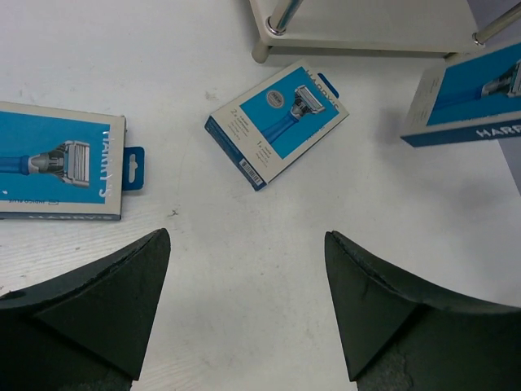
- fingertip-to-light blue pack at pixel [63, 158] lateral offset: left: 7.7 in
- approach-axis distance from the fingertips to the light blue pack at pixel [63, 158]: 5.9 in
